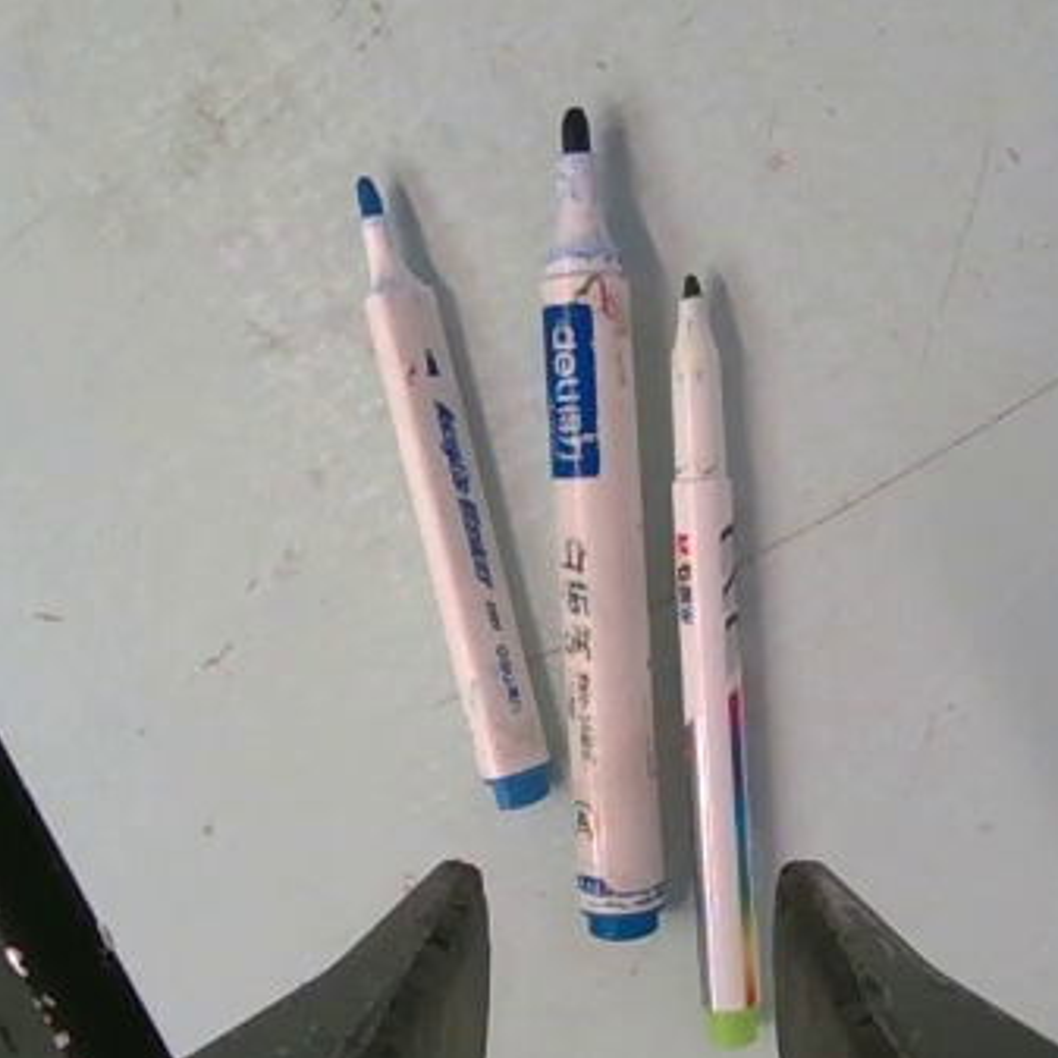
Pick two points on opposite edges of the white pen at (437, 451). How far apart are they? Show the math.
Physical size ≈ 11.1 cm
Endpoints: (373, 183), (523, 806)
Size in pixels = sqrt((523 - 373)^2 + (806 - 183)^2) = 641 px
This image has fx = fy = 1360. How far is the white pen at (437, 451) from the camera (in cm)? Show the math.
Depth = focal length * physical size / size in pixels = 1360 * 11.1 / 641 = 23.6 cm
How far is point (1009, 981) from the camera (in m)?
0.23
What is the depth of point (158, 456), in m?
0.26
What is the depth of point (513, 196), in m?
0.23
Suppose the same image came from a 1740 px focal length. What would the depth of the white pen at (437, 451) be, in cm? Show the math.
Depth = focal length * physical size / size in pixels = 1740 * 11.1 / 641 = 30.1 cm
